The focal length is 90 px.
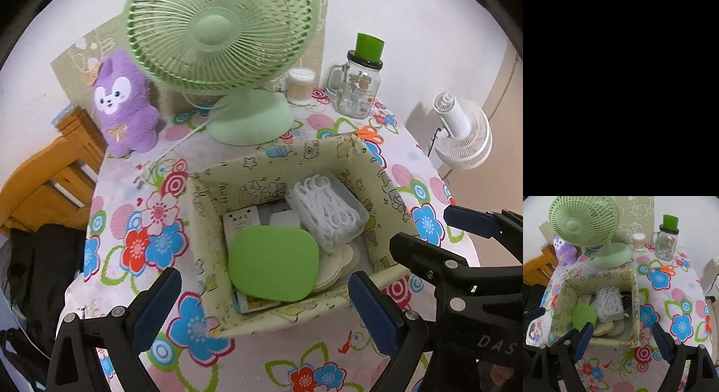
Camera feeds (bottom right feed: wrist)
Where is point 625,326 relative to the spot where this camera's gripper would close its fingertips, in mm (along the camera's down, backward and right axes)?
(40, -101, 9)

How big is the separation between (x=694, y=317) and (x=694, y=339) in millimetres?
67

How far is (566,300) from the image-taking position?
0.22 meters

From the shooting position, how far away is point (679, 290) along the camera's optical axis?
262mm

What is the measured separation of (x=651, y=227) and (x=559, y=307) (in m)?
0.47

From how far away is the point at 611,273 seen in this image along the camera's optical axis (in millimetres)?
205

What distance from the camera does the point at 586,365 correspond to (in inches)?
7.53

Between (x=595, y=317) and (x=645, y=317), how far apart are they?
131mm

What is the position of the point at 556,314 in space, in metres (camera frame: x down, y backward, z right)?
(0.046, -0.183, -0.156)

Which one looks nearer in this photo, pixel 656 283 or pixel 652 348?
pixel 652 348

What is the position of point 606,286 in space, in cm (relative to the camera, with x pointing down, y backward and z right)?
(-1.9, -24.2, -3.7)

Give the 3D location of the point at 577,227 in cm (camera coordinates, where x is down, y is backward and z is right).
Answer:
(-16.4, -16.6, -10.6)

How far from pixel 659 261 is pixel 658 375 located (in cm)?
39.2

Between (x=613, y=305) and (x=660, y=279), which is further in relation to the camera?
(x=660, y=279)

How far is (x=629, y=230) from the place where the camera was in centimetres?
36.0

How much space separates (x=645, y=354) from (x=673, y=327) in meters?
0.10

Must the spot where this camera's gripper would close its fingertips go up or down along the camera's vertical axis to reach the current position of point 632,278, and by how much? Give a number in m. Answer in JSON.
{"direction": "up", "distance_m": 0.078}

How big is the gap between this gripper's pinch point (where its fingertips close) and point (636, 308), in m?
0.04

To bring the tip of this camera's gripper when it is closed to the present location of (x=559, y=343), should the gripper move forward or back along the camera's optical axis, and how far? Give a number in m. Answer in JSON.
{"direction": "back", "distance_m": 0.044}

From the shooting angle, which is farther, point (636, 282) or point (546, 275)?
point (546, 275)

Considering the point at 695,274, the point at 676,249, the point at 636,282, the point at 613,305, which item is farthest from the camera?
the point at 676,249

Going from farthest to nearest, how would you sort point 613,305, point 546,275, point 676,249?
point 546,275 > point 676,249 > point 613,305

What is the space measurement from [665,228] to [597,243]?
0.23m

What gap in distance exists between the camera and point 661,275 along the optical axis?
0.980 feet

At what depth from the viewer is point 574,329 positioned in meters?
0.12

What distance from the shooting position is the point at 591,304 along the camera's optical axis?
246mm

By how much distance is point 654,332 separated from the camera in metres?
0.10
